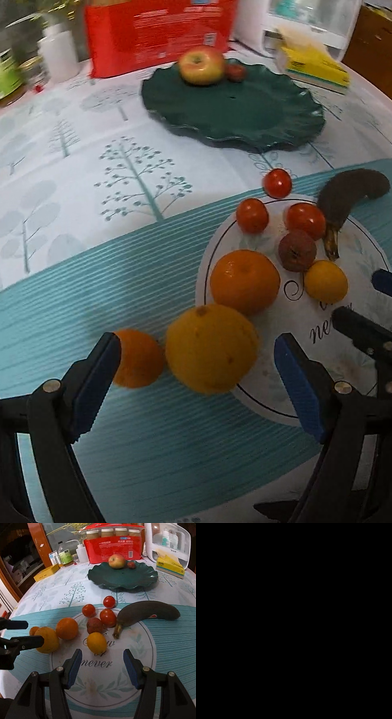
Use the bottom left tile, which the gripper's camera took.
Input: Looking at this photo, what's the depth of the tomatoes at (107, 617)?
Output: The camera is 0.162 m from the tomatoes at (107, 617).
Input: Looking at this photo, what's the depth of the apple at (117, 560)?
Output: The camera is 0.285 m from the apple at (117, 560).
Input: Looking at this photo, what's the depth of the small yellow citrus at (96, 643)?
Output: The camera is 0.136 m from the small yellow citrus at (96, 643).
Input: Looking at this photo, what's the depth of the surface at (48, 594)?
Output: The camera is 0.327 m from the surface at (48, 594).
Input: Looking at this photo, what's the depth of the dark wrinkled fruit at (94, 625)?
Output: The camera is 0.157 m from the dark wrinkled fruit at (94, 625).
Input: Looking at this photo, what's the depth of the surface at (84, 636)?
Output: The camera is 0.177 m from the surface at (84, 636).
